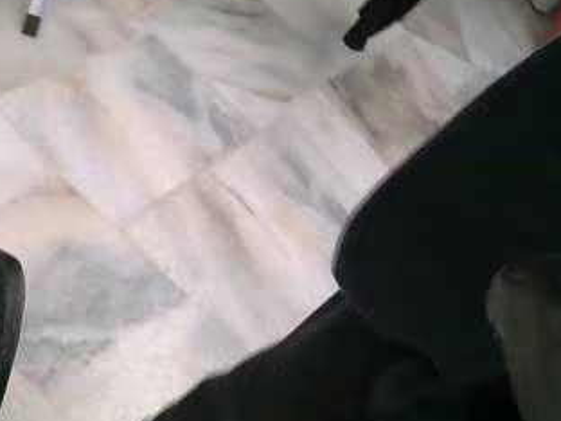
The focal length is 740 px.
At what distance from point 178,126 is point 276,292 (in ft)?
0.960

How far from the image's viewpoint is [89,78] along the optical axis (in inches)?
41.38

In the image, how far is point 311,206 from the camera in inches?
43.78

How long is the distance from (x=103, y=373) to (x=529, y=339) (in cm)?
75.9

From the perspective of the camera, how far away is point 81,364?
790 mm

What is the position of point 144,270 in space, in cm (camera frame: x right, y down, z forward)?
(-17.1, 7.8, 90.2)

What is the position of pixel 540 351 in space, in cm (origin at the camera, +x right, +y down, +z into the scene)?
(3.2, 1.7, 9.2)

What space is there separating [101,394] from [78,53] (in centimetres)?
53.5

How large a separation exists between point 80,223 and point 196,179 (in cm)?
20.2

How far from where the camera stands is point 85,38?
1.097m

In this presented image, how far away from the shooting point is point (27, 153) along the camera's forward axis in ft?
3.007

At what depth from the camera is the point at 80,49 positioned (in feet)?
3.534

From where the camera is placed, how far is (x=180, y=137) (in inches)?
42.04

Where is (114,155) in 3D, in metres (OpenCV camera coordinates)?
(-0.229, -0.074, 0.985)

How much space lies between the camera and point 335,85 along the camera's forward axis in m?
1.324

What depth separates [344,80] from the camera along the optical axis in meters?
1.347

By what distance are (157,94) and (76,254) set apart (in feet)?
1.092
